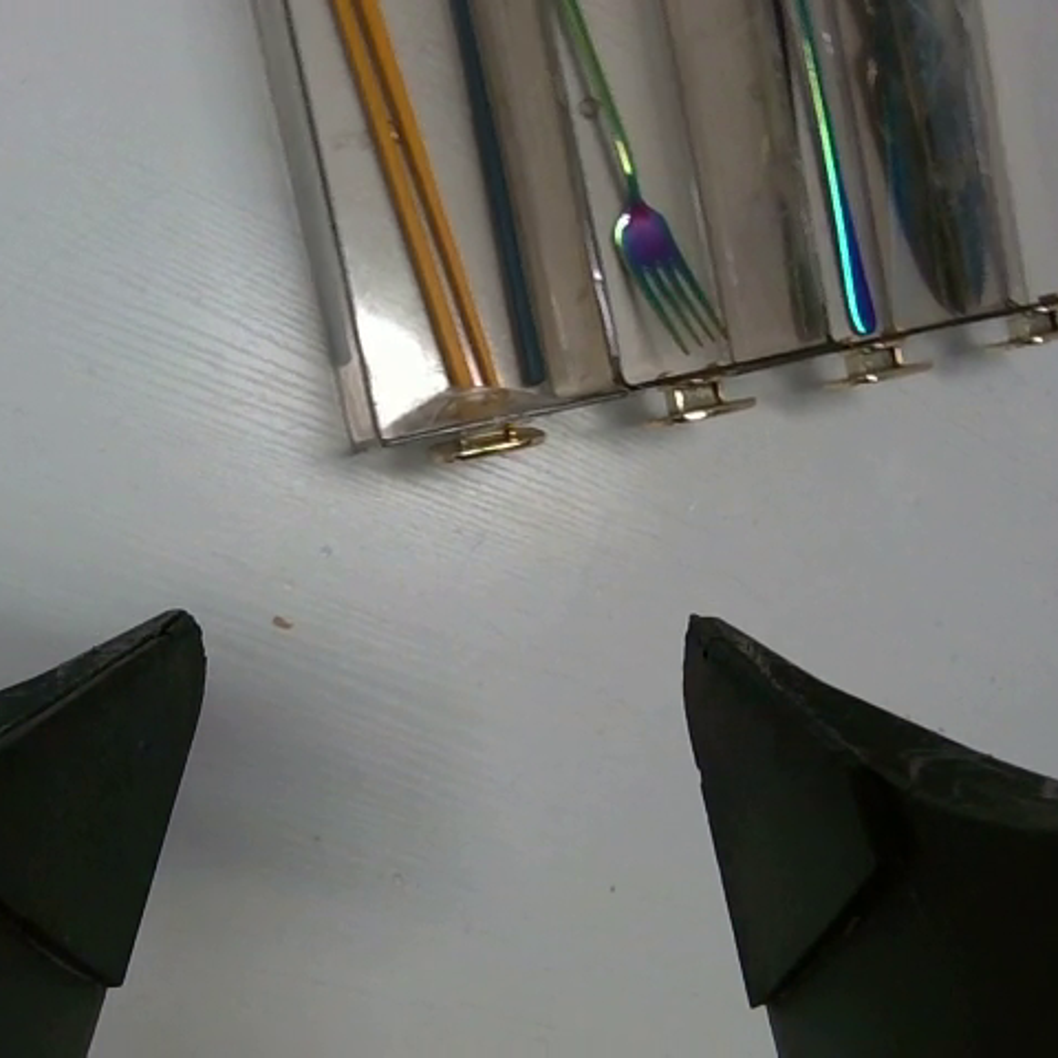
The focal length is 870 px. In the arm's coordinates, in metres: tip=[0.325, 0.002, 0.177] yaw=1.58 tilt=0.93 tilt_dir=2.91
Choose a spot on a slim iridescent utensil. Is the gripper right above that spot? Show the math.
Slim iridescent utensil: at (646, 243)
Going straight down, the gripper lands at: (317, 586)
Offset right in the picture ≈ 0.125 m
Offset up in the picture ≈ 0.132 m
Picture right, in the arm's axes = (cos(yaw), sin(yaw)) = (cos(1.58), sin(1.58)) = (-0.009, 1.000)
Picture up, in the arm's axes = (-sin(yaw), cos(yaw)) = (-1.000, -0.009)
Move = offset right * picture right + offset up * picture up = 0.125 * (-0.009, 1.000) + 0.132 * (-1.000, -0.009) = (-0.133, 0.124) m
Target = tip + move = (0.325, 0.002) + (-0.133, 0.124) = (0.192, 0.126) m
Length of the move = sqrt((-0.133)^2 + 0.124^2) = 0.182 m
Lined up (within 0.02 m)? 0.182 >= 0.02, so no
